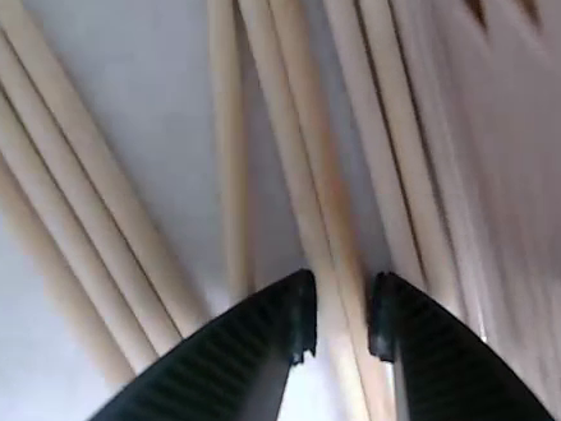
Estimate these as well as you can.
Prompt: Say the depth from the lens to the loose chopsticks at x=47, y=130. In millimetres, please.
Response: 141 mm.

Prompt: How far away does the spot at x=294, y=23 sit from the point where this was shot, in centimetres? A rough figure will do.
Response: 13 cm.

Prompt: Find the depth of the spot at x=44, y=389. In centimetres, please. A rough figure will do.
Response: 16 cm.

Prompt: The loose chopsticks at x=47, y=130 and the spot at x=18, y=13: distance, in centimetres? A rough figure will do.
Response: 3 cm.

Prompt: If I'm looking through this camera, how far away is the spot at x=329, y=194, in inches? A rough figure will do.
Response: 5 in.

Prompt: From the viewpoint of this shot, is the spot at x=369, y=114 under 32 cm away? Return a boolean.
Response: True

